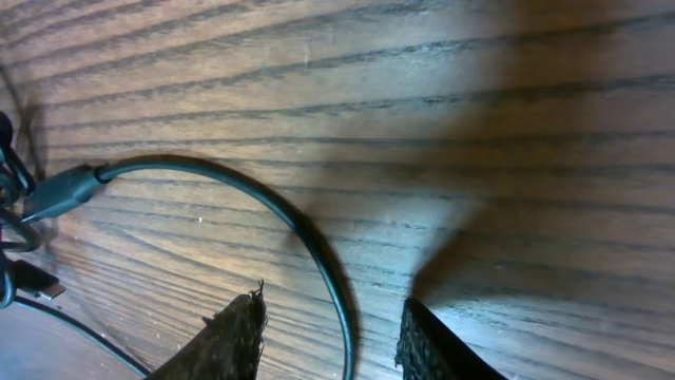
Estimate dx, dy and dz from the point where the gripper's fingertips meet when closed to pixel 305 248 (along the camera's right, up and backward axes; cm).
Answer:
(-0.9, 1.6, -1.0)

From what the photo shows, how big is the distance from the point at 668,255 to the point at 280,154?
8.9 cm

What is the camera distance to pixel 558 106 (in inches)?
2.54

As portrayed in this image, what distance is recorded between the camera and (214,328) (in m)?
0.071

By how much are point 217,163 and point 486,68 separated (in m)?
0.076

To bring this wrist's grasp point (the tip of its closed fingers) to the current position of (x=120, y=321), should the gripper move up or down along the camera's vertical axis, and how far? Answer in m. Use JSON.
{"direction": "down", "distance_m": 0.035}

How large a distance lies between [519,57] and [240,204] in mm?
82

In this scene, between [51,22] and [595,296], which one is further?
[51,22]

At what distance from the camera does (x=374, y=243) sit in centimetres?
9.5

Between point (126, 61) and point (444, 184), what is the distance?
0.311ft

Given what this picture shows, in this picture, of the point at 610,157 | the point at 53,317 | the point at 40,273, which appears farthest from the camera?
the point at 53,317

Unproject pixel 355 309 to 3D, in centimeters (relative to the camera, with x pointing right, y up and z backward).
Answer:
(0.7, -3.9, -11.0)

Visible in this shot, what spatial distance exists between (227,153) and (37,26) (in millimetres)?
73

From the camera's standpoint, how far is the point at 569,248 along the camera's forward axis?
7.6 cm

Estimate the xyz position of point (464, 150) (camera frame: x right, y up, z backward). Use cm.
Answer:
(2.8, 0.8, -7.5)

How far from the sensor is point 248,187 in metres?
0.102

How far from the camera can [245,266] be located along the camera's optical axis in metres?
0.120

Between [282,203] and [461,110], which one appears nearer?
[461,110]

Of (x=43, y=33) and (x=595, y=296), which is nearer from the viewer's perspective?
(x=595, y=296)

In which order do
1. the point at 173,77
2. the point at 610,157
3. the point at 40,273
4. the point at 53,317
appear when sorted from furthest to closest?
the point at 53,317 > the point at 40,273 > the point at 173,77 > the point at 610,157

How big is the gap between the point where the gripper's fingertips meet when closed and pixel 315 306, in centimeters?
2.2

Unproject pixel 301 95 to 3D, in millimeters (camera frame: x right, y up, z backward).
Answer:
(-8, 22, -83)

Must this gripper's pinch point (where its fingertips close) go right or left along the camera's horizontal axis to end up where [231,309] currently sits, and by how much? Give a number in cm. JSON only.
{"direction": "left", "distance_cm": 2.4}

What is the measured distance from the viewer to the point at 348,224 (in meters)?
0.095

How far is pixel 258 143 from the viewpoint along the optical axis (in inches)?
3.69

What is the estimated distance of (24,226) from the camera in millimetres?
152

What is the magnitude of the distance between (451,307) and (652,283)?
0.143 ft
